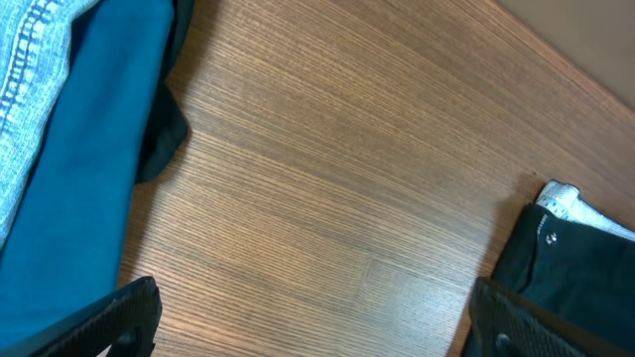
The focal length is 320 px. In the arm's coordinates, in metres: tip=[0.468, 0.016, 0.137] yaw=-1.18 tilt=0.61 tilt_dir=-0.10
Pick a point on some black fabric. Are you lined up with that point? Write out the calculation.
Black fabric: at (166, 130)
Where the gripper would land if lowered straight down: (253, 239)
Gap right in the picture ≈ -0.060 m
Gap up in the picture ≈ 0.072 m
Picture right, in the arm's axes = (cos(yaw), sin(yaw)) = (cos(-1.18), sin(-1.18)) = (0.381, -0.925)
Picture up, in the arm's axes = (-sin(yaw), cos(yaw)) = (0.925, 0.381)
Move = gap right · picture right + gap up · picture up = -0.060 · (0.381, -0.925) + 0.072 · (0.925, 0.381) = (0.044, 0.083) m
Goal = tip + move = (0.468, 0.016) + (0.044, 0.083) = (0.512, 0.099) m
Length of the move = √(0.044² + 0.083²) = 0.094 m
Lined up (within 0.02 m)? 0.094 ≥ 0.02, so no
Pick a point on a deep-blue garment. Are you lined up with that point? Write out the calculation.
Deep-blue garment: at (61, 259)
Where the gripper would land if lowered straight down: (253, 239)
Gap right in the picture ≈ -0.111 m
Gap up in the picture ≈ -0.007 m
Picture right, in the arm's axes = (cos(yaw), sin(yaw)) = (cos(-1.18), sin(-1.18)) = (0.381, -0.925)
Picture up, in the arm's axes = (-sin(yaw), cos(yaw)) = (0.925, 0.381)
Move = gap right · picture right + gap up · picture up = -0.111 · (0.381, -0.925) + (-0.007) · (0.925, 0.381) = (-0.049, 0.100) m
Goal = tip + move = (0.468, 0.016) + (-0.049, 0.100) = (0.419, 0.116) m
Length of the move = √((-0.049)² + 0.100²) = 0.111 m
Lined up (within 0.02 m)? 0.111 ≥ 0.02, so no
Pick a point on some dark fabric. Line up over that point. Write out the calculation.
Dark fabric: at (571, 274)
Where the gripper would land if lowered straight down: (253, 239)
Gap right in the picture ≈ 0.328 m
Gap up in the picture ≈ -0.044 m
Picture right, in the arm's axes = (cos(yaw), sin(yaw)) = (cos(-1.18), sin(-1.18)) = (0.381, -0.925)
Picture up, in the arm's axes = (-sin(yaw), cos(yaw)) = (0.925, 0.381)
Move = gap right · picture right + gap up · picture up = 0.328 · (0.381, -0.925) + (-0.044) · (0.925, 0.381) = (0.084, -0.320) m
Goal = tip + move = (0.468, 0.016) + (0.084, -0.320) = (0.552, -0.304) m
Length of the move = √(0.084² + (-0.320)²) = 0.331 m
Lined up to begin with (within 0.02 m)? 0.331 ≥ 0.02, so no
